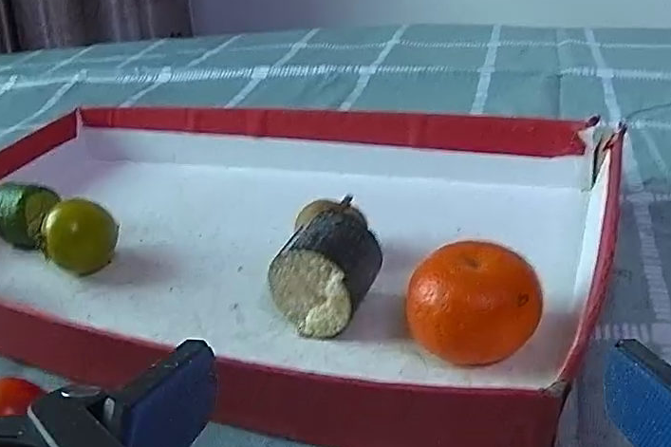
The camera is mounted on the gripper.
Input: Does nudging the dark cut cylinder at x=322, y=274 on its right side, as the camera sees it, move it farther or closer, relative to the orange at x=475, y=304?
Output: Farther
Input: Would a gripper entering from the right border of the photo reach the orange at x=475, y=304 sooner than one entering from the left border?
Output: Yes
